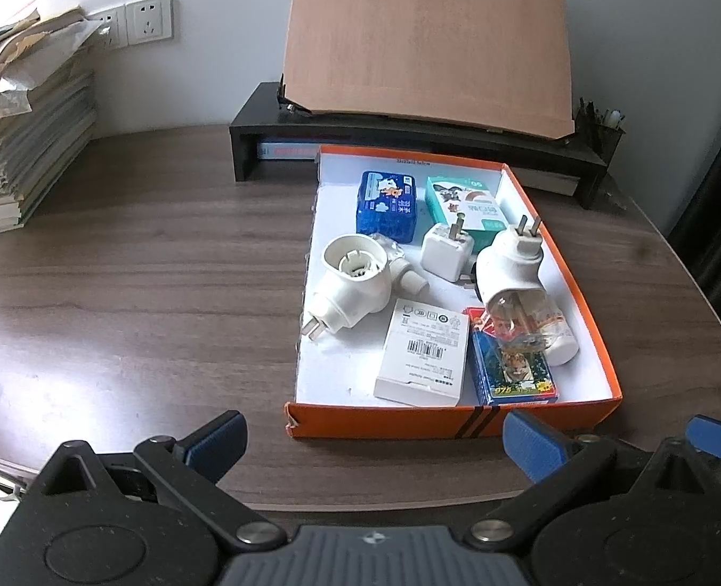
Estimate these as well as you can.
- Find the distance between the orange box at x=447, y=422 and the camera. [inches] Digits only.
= 9.2
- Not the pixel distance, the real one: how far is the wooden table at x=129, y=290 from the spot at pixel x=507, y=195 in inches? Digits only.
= 16.7
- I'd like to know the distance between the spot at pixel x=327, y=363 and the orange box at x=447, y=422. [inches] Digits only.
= 4.0
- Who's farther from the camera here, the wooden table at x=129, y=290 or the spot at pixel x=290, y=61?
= spot at pixel x=290, y=61
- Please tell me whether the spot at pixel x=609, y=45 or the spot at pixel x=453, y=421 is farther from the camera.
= spot at pixel x=609, y=45
